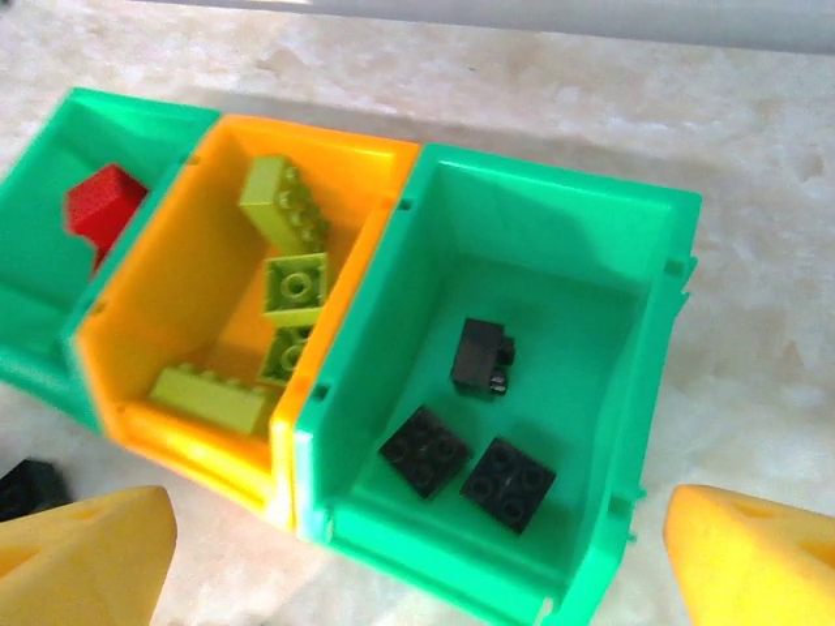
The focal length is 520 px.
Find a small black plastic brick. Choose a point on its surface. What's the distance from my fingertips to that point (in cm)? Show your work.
Where the fingertips would meet: at (421, 512), depth ~ 9.3 cm
Small black plastic brick: at (509, 483), depth ~ 22.6 cm
Forward = object depth - fingertip depth = 22.6 - 9.3 = 13.3 cm
Right of the fingertips ~ 4.0 cm
Down from the fingertips ~ 3.7 cm
Total distance = sqrt(forward**2 + right**2 + down**2) = sqrt(13.3**2 + 4.0**2 + 3.7**2) = 14.4 cm
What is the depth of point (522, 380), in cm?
26.2
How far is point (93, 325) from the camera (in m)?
0.235
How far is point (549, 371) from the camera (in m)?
0.261
